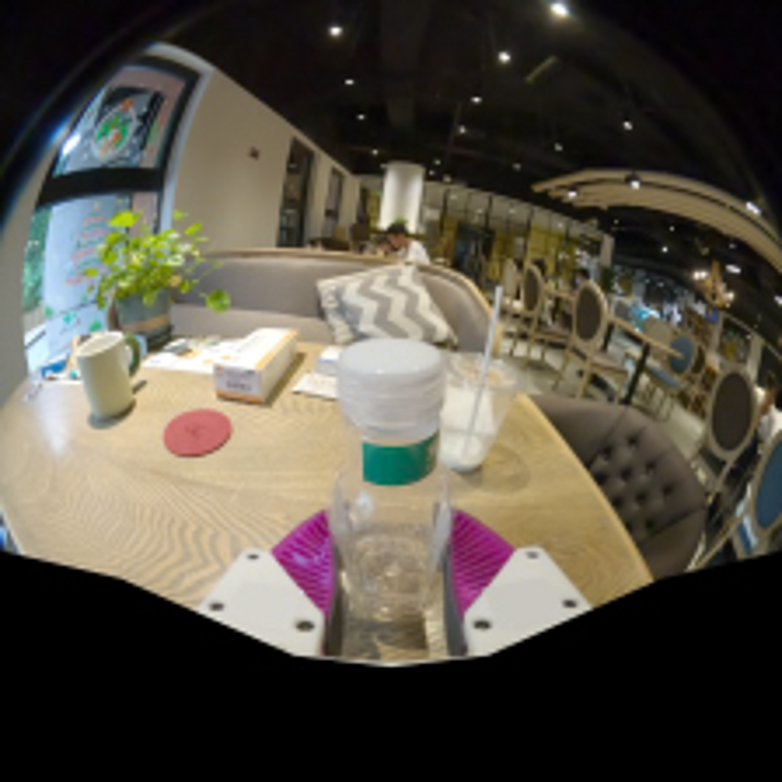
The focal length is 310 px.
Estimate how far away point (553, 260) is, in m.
5.40
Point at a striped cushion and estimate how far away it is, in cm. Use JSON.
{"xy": [389, 298], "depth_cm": 119.5}
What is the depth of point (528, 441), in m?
0.38
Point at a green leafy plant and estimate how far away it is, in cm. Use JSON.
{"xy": [151, 253], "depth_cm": 38.6}
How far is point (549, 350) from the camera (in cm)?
353.0
